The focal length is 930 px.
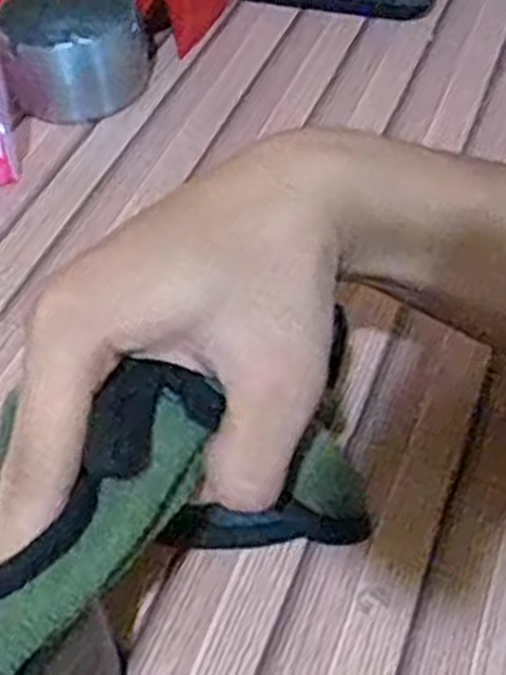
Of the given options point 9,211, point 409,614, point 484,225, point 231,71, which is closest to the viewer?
point 484,225

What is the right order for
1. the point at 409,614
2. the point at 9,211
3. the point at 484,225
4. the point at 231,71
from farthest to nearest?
the point at 231,71, the point at 9,211, the point at 409,614, the point at 484,225

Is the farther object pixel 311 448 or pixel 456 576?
pixel 456 576

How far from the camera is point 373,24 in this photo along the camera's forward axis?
567 mm

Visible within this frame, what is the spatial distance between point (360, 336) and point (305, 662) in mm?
143

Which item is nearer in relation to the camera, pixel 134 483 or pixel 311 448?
pixel 134 483

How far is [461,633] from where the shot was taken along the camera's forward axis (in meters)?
0.34

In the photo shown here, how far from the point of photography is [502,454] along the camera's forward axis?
0.37 m

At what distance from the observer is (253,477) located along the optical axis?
0.26m

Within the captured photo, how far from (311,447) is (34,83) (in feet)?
1.01

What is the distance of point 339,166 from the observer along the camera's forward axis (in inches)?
11.17

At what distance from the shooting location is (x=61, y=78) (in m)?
0.51

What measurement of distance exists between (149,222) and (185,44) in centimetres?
31.2

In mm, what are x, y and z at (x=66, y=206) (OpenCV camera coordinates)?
(-97, -68, 473)

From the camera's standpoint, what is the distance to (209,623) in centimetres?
33.6

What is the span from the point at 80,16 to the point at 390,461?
0.33 m

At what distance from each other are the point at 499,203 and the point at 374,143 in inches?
1.81

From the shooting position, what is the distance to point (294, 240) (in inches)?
10.62

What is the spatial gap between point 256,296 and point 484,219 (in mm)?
88

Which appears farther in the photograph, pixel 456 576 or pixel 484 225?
pixel 456 576

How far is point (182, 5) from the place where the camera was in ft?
1.74

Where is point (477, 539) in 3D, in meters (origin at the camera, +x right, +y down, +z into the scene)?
(0.082, 0.072, 0.357)

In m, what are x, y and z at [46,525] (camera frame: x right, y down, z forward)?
(-0.055, 0.049, 0.251)
